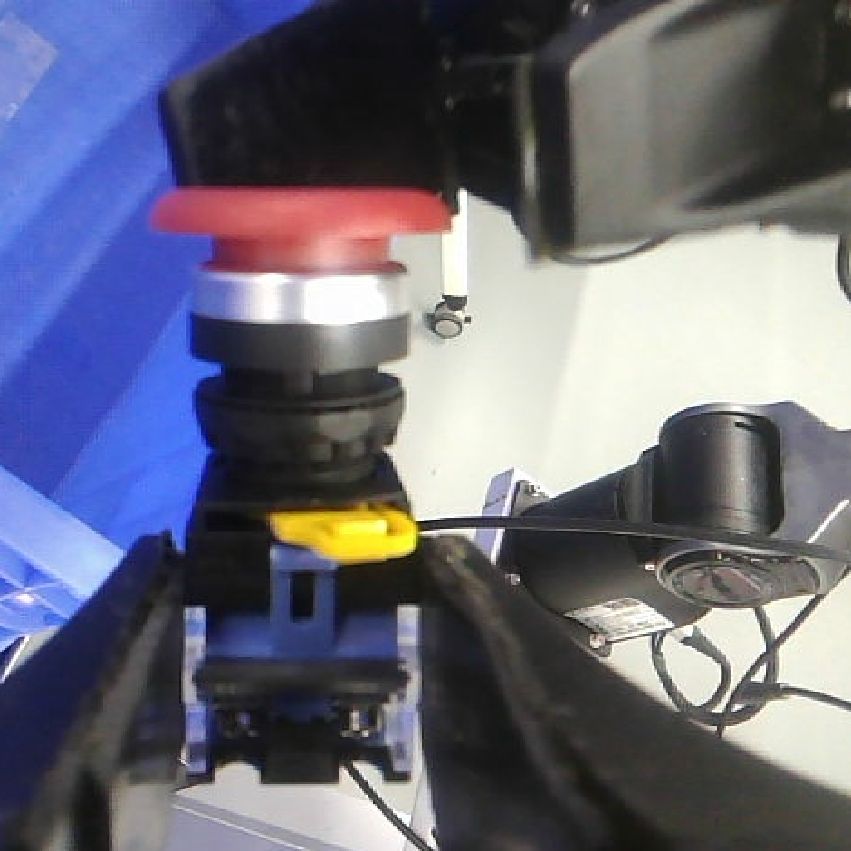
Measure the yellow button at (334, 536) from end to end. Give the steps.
Physical span ≈ 1.8 cm
Opposite edges: (279, 540), (416, 531)
Span in the image = sqrt((416 - 279)^2 + (540 - 531)^2) = 137 px
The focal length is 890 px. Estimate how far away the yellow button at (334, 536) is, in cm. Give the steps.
Distance = focal length * physical span / span in the image = 890 * 1.8 / 137 = 11.7 cm
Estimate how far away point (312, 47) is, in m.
0.163
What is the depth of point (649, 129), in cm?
10.6
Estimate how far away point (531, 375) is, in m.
1.828
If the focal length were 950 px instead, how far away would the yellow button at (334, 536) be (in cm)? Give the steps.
Distance = focal length * physical span / span in the image = 950 * 1.8 / 137 = 12.5 cm
